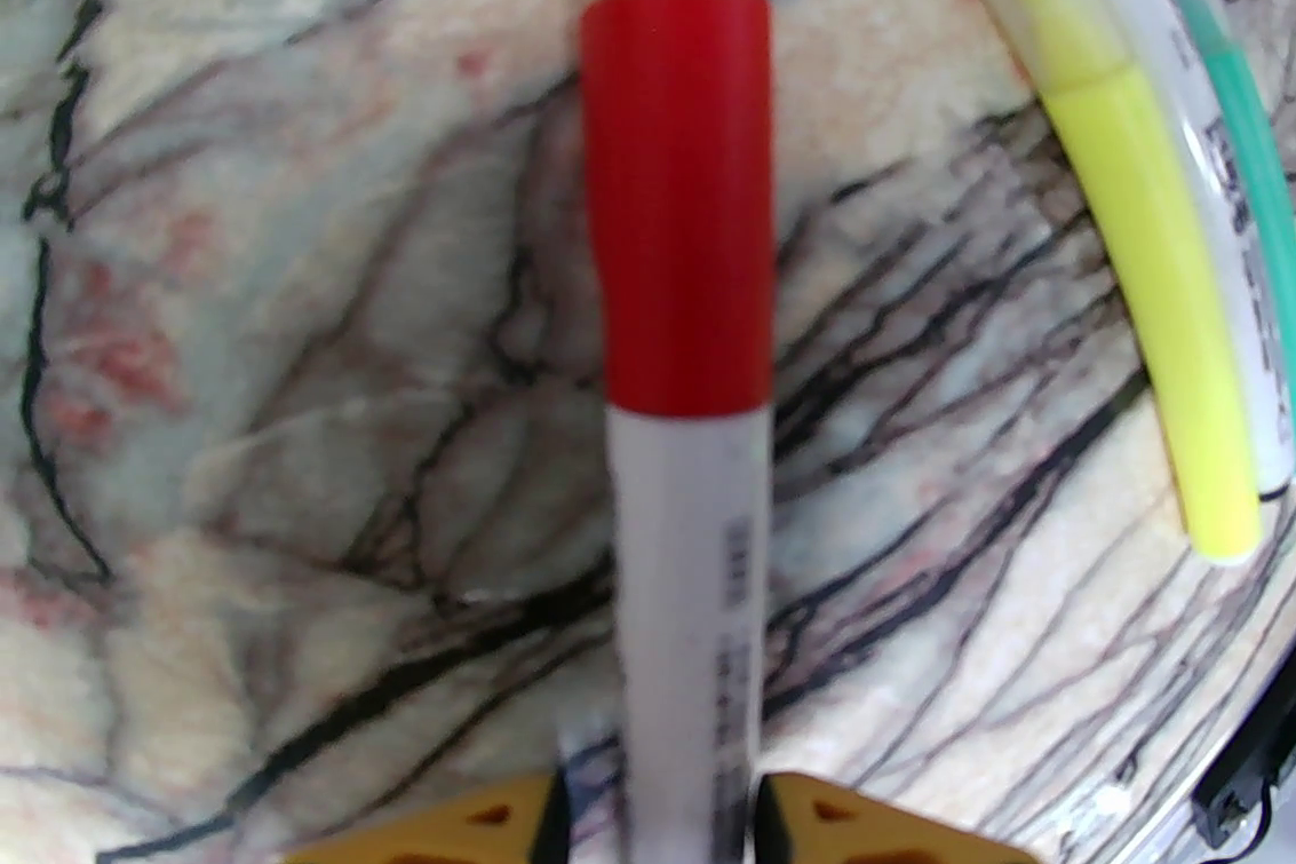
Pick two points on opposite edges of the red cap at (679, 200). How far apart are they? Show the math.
Actual size ~ 1.6 cm
Opposite edges: (588, 203), (772, 197)
Size in the image = sqrt((772 - 588)**2 + (203 - 197)**2) = 184 px
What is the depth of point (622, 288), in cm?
6.4
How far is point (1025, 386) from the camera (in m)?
0.096
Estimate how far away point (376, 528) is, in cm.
7.5
